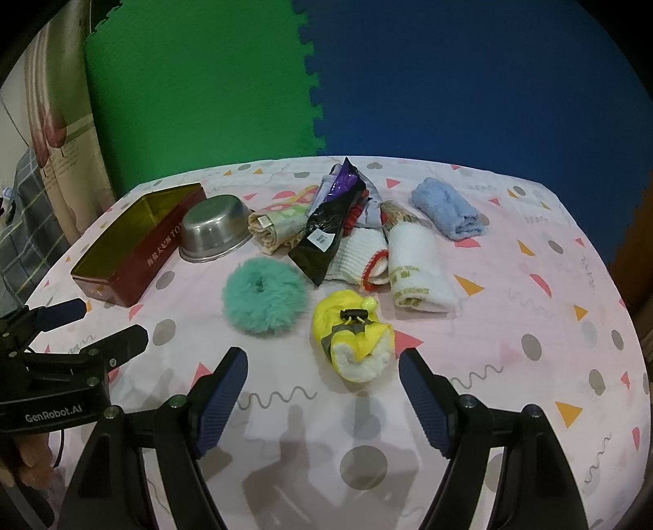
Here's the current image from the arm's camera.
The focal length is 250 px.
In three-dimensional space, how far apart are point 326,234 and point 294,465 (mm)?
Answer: About 198 mm apart.
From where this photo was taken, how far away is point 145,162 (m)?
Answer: 0.587 m from the camera.
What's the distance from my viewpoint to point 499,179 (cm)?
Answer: About 39.8 cm.
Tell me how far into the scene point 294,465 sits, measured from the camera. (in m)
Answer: Its depth is about 0.136 m.
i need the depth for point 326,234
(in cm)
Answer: 23.6 cm from the camera.
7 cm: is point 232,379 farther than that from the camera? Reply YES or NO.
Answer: YES
